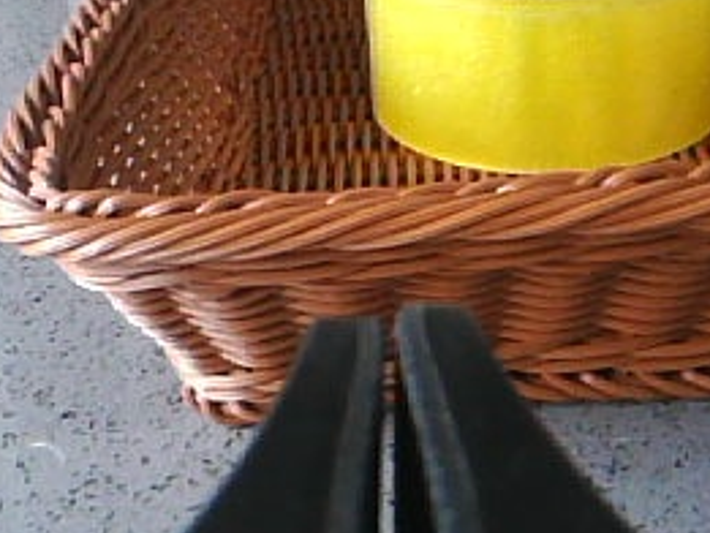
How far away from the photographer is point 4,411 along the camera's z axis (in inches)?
12.80

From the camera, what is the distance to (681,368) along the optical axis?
295mm

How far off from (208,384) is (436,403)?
0.711 ft

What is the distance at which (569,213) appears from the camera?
25.1 cm

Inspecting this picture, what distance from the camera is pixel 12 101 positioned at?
0.480 m

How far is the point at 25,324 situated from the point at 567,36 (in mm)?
158

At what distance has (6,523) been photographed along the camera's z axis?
29.3cm

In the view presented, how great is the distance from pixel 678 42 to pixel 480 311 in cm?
10.9

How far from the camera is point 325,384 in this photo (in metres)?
0.099

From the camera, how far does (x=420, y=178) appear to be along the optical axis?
37.9cm

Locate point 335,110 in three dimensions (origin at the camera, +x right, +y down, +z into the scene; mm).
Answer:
(-6, -49, 423)

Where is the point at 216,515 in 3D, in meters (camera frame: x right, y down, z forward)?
(-0.008, 0.014, 0.082)

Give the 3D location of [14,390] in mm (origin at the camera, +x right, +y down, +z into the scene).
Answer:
(-81, 28, 332)

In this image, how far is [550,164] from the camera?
355 millimetres

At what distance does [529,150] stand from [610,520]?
280mm

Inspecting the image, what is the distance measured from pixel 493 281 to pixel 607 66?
0.092 m

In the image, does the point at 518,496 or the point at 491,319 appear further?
the point at 491,319

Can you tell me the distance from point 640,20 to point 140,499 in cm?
16.5

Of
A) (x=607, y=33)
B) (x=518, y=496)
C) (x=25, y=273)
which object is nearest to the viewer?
(x=518, y=496)

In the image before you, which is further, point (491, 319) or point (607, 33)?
point (607, 33)

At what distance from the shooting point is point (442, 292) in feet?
0.901

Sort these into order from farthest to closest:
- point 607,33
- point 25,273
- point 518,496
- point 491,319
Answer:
point 25,273
point 607,33
point 491,319
point 518,496
